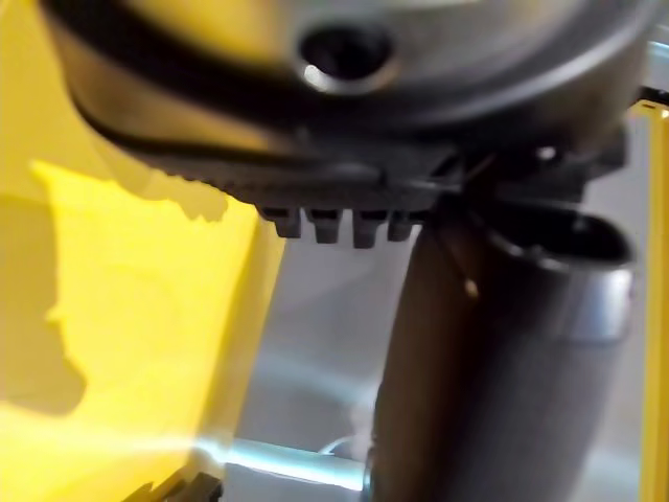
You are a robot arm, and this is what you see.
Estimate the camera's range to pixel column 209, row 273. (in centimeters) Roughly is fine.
The depth is 24 cm.
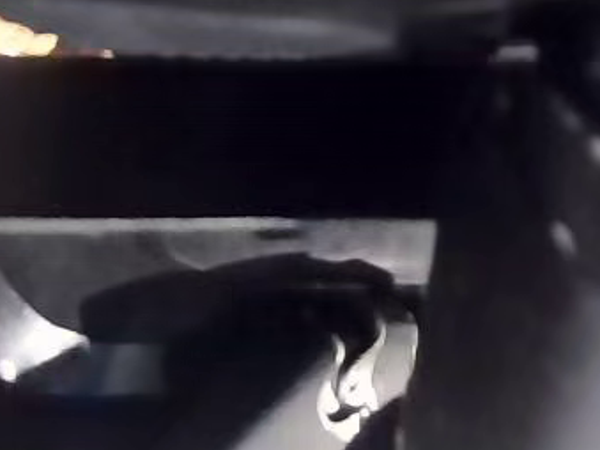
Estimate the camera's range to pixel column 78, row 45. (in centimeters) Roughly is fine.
The depth is 7 cm.
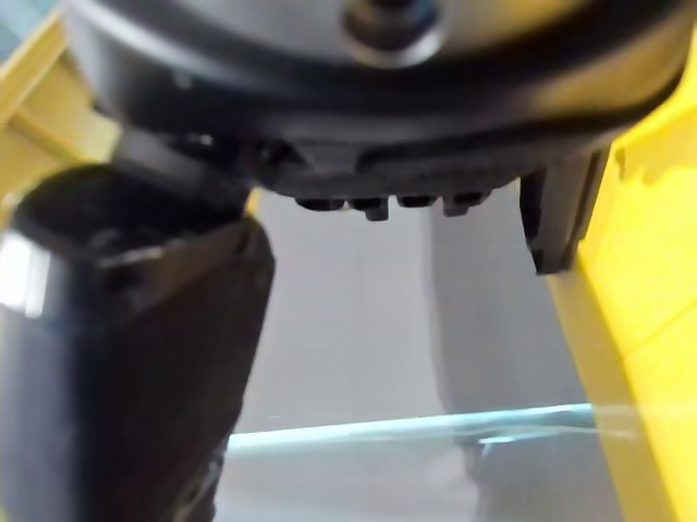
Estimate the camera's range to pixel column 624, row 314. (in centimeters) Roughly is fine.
The depth is 13 cm.
